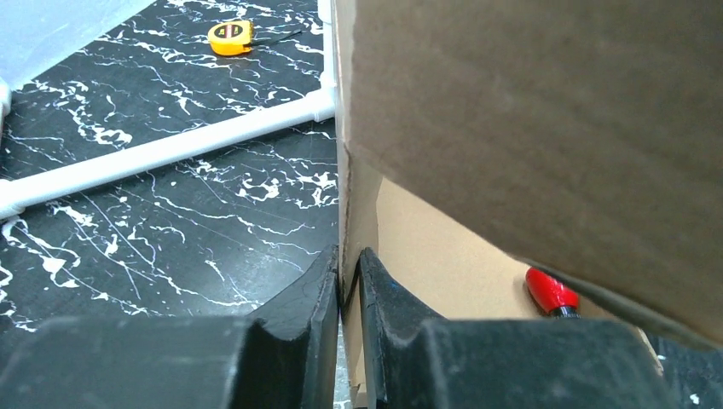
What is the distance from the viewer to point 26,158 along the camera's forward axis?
1.297 ft

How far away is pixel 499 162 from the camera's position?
67 mm

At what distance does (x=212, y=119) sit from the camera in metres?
0.431

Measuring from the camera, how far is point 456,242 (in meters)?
0.330

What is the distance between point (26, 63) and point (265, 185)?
38.5 cm

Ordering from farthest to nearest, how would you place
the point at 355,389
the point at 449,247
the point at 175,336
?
the point at 449,247 > the point at 355,389 > the point at 175,336

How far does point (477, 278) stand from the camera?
0.310 m

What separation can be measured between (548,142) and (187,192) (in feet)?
1.198

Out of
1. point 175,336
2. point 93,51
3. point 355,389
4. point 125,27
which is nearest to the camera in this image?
point 175,336

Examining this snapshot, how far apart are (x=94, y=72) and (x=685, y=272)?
24.24 inches

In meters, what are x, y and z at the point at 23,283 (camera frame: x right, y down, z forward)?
(-0.283, 0.064, 0.311)

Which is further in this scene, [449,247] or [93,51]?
[93,51]

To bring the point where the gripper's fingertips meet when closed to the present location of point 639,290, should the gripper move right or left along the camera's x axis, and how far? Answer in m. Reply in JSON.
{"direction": "right", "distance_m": 0.058}

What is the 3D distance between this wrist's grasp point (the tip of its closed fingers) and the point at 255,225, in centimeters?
21.7

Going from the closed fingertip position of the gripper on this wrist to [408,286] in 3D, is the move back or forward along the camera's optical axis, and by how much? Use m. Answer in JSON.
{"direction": "forward", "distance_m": 0.156}

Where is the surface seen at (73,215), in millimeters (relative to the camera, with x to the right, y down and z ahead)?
(-271, 7, 352)

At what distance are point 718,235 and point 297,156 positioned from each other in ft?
1.192

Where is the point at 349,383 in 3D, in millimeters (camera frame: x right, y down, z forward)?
(-4, 125, 262)

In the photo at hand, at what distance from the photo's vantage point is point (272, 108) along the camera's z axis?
403mm

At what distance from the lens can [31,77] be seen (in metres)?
0.476

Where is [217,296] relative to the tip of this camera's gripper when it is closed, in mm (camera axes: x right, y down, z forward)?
(-111, 56, 155)

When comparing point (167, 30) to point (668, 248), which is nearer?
point (668, 248)

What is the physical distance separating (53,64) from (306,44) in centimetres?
34.4

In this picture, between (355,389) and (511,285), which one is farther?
(511,285)

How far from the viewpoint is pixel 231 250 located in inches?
12.99

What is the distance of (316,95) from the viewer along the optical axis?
409 millimetres

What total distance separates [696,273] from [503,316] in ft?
0.812
